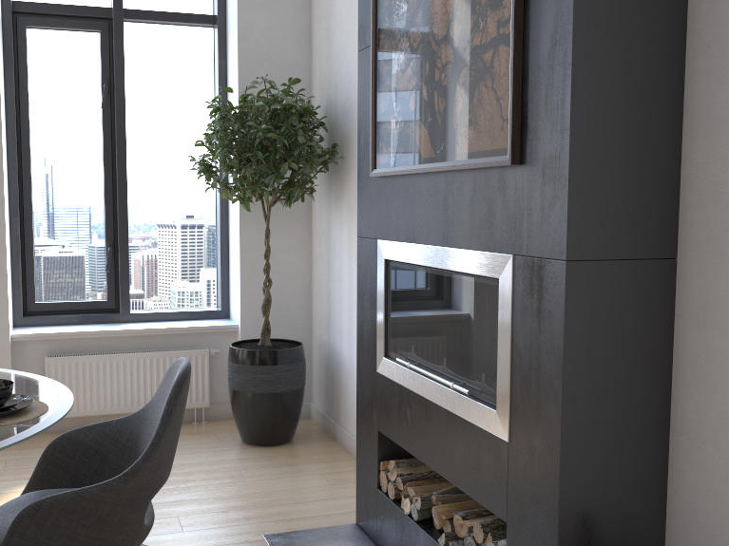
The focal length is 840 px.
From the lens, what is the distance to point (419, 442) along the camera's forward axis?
287cm

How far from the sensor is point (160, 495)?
3834mm

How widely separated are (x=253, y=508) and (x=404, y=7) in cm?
219

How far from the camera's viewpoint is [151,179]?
528cm

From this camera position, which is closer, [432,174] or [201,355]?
[432,174]

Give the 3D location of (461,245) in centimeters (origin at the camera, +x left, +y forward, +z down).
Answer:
(-29, 254, -8)

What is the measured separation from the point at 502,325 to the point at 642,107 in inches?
26.1

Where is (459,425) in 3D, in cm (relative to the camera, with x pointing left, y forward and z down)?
(-29, 258, 47)

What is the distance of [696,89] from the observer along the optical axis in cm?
206

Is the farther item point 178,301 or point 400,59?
point 178,301

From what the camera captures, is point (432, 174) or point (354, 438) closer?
point (432, 174)

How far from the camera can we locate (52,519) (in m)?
2.03

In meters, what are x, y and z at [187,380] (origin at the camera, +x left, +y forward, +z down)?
(0.48, 2.28, 0.29)

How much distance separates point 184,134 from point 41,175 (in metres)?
0.91

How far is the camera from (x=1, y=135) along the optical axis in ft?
14.9

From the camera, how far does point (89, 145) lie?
514 centimetres

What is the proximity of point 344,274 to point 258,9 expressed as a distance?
1.68 metres

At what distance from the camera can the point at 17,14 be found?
4922 mm

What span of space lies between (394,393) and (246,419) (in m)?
1.72

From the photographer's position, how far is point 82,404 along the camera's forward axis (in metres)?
4.83

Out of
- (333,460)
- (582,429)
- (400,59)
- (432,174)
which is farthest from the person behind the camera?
(333,460)

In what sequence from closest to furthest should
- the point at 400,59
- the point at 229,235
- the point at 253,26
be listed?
the point at 400,59
the point at 253,26
the point at 229,235

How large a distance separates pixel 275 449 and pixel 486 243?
256 cm
